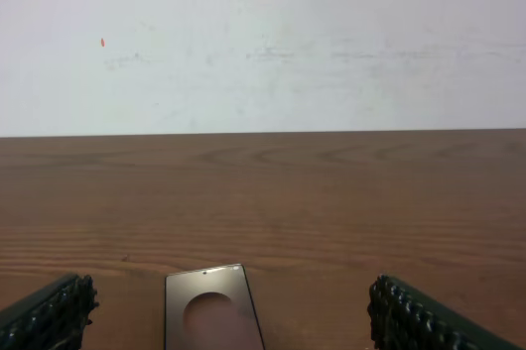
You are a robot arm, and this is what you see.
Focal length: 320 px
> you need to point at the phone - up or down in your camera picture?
down
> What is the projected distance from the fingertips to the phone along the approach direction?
about 5 inches
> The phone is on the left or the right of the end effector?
left
